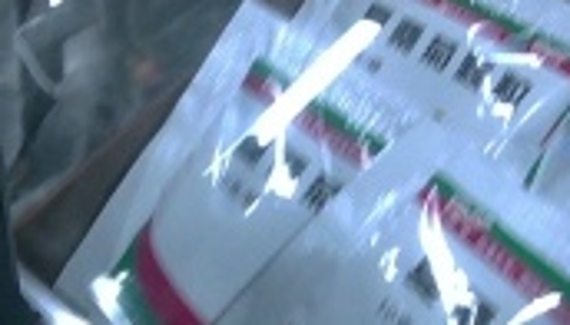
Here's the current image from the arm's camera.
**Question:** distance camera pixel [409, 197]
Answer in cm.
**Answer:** Somewhere near 12.9 cm.

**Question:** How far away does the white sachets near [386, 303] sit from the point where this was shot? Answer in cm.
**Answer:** Roughly 12.4 cm.

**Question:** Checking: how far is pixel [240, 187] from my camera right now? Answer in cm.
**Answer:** I'd say 14.7 cm.

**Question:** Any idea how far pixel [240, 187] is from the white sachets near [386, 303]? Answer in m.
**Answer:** It's about 0.040 m.

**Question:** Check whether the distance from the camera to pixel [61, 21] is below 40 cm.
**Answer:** yes

